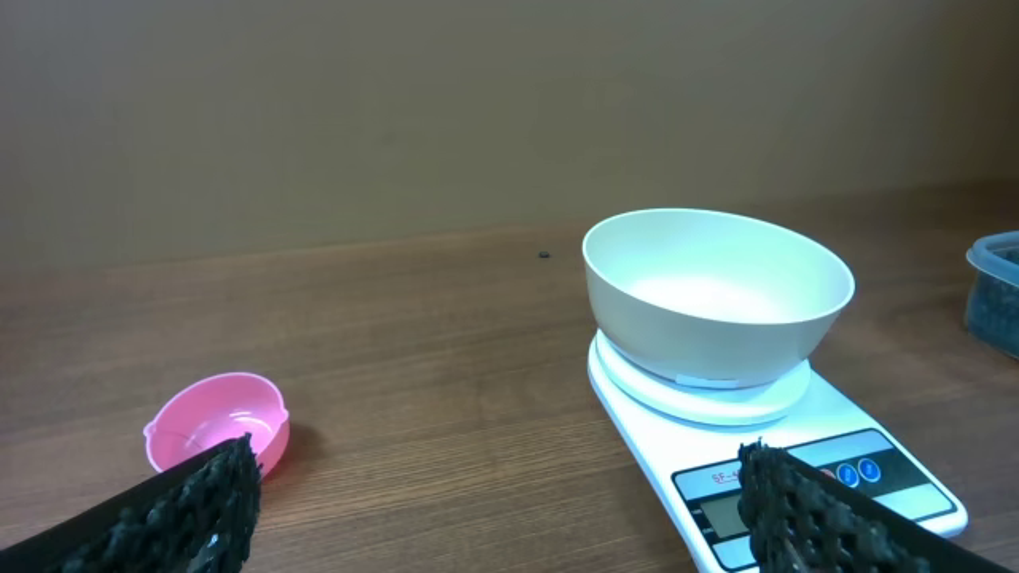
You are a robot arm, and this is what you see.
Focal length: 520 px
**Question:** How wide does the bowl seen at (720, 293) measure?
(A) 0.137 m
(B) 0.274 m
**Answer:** (A) 0.137 m

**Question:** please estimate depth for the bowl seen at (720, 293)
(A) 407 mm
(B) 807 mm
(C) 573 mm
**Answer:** (A) 407 mm

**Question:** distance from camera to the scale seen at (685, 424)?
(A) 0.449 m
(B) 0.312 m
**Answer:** (B) 0.312 m

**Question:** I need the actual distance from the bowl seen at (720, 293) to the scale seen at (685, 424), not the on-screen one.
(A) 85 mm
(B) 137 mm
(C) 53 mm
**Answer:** (B) 137 mm

